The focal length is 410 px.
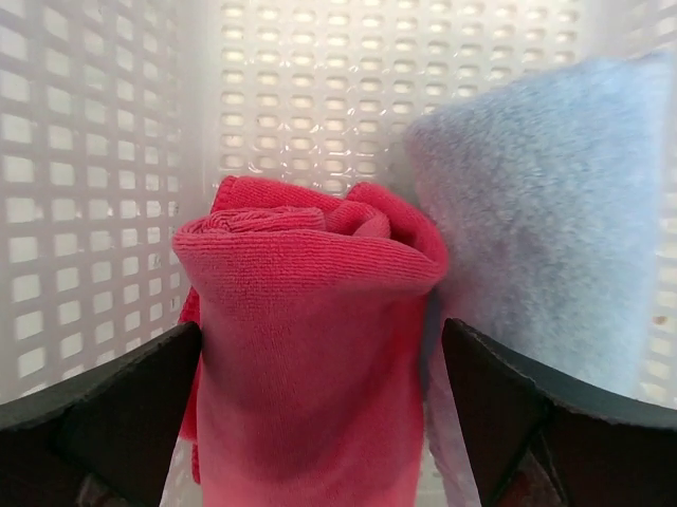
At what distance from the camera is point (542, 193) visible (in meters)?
0.127

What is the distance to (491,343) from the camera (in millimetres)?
116

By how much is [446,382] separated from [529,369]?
6.8cm

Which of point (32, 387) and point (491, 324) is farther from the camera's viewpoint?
point (491, 324)

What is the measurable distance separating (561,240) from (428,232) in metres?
0.044

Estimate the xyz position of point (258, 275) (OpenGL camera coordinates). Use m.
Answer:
(-0.024, -0.005, -0.115)

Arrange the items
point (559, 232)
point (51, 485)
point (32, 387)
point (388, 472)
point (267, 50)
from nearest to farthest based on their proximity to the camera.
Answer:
1. point (51, 485)
2. point (32, 387)
3. point (559, 232)
4. point (388, 472)
5. point (267, 50)

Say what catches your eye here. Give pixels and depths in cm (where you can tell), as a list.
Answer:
- light blue towel [540, 243]: 13.2 cm
- pink-red towel [308, 350]: 12.7 cm
- perforated basket wall [96, 158]

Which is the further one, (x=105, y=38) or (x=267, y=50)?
(x=267, y=50)

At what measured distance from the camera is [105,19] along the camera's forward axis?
119mm

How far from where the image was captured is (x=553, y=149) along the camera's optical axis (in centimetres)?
12.2

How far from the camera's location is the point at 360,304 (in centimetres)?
13.1

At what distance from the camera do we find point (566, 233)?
4.97 inches

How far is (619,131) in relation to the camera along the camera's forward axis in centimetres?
11.7

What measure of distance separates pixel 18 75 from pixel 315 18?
13.3 cm

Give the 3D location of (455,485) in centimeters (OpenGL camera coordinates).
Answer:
(4.4, -9.2, -16.4)

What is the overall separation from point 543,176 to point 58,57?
138 mm

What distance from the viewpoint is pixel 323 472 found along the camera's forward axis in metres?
0.140
